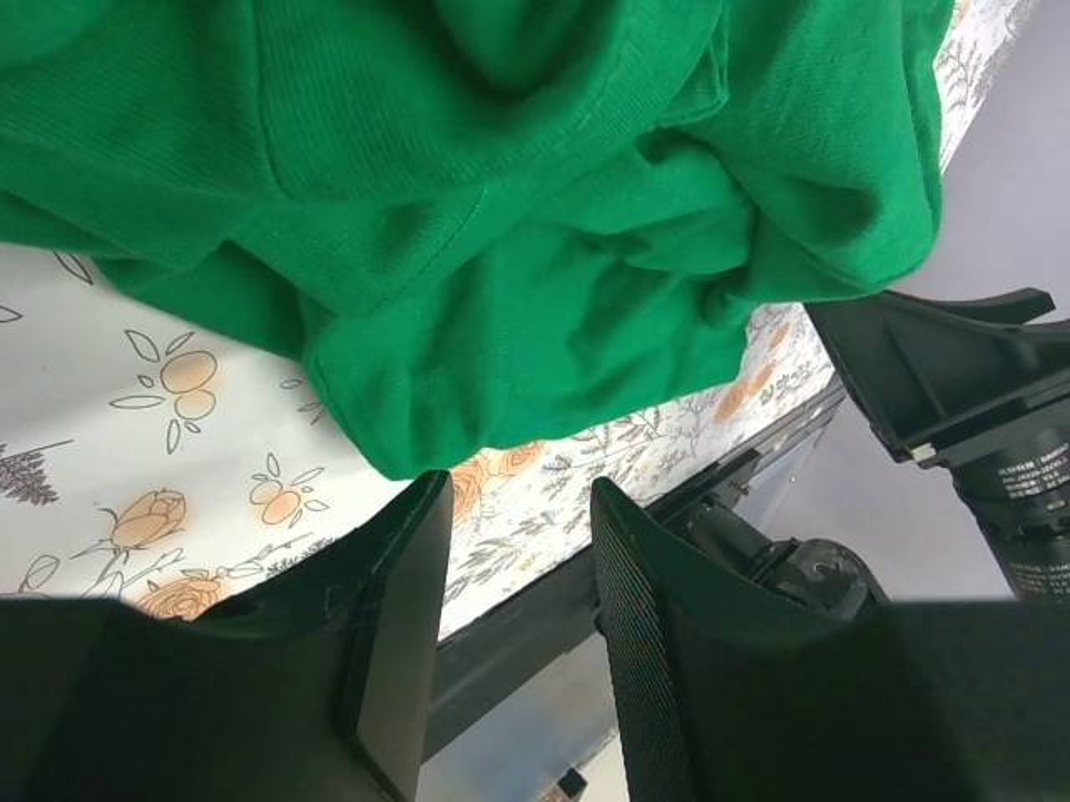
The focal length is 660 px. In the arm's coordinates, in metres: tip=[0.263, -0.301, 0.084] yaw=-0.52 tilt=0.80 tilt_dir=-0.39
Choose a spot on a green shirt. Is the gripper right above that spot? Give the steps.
Green shirt: pixel (504, 218)
Where the gripper would land: (373, 373)
Error right in the picture ≈ 0.024 m
Error up in the picture ≈ 0.047 m
Picture right, in the arm's axes = (cos(yaw), sin(yaw)) = (cos(-0.52), sin(-0.52)) = (0.868, -0.497)
Picture up, in the arm's axes = (-sin(yaw), cos(yaw)) = (0.497, 0.868)
Move = error right × picture right + error up × picture up = 0.024 × (0.868, -0.497) + 0.047 × (0.497, 0.868) = (0.044, 0.029) m
New position = tip + move = (0.263, -0.301) + (0.044, 0.029) = (0.307, -0.272) m
Distance to move = √(0.044² + 0.029²) = 0.053 m
Lined up (within 0.02 m)? 0.053 ≥ 0.02, so no
